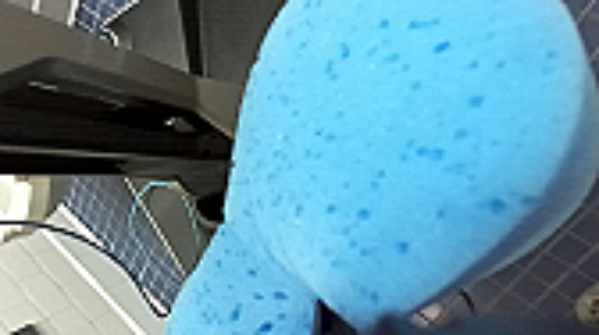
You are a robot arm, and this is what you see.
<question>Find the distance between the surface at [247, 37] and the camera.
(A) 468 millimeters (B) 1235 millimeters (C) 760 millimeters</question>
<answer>(A) 468 millimeters</answer>
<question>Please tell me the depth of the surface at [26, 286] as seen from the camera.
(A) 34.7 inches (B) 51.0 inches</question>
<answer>(A) 34.7 inches</answer>
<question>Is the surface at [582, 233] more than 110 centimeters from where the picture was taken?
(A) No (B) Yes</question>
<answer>(A) No</answer>
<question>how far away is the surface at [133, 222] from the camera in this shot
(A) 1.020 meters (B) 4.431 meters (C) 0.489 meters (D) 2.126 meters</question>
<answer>(A) 1.020 meters</answer>
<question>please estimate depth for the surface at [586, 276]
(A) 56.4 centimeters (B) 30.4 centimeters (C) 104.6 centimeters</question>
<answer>(A) 56.4 centimeters</answer>
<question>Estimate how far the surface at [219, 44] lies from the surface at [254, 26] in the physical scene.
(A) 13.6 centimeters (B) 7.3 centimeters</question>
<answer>(B) 7.3 centimeters</answer>
